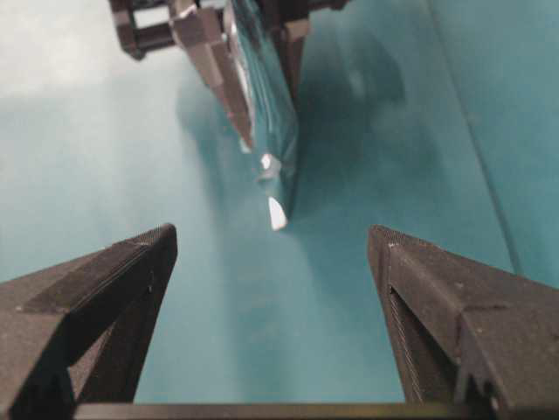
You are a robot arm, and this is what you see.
distance camera the spot at (254, 297)
Give it in centimeters. A rough figure will do. Format: JSON -> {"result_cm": 37}
camera to the spot at (473, 392) distance pls
Give it in centimeters. A rough figure will do. Format: JSON -> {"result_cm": 9}
am i right that the spot at (210, 137) is further from camera than the spot at (352, 386)
Format: JSON -> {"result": true}
Looking at this photo, is the spot at (286, 94) farther from the camera than the spot at (120, 56)? Format: JSON -> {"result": false}
If I'm looking through this camera, how far away is the spot at (413, 45)? Give it in centimeters. A rough figure will do. Format: JSON -> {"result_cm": 42}
The spot at (286, 94) from the spot at (352, 386), distance? Give it in centimeters. A rough figure will do. Format: JSON -> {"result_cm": 19}
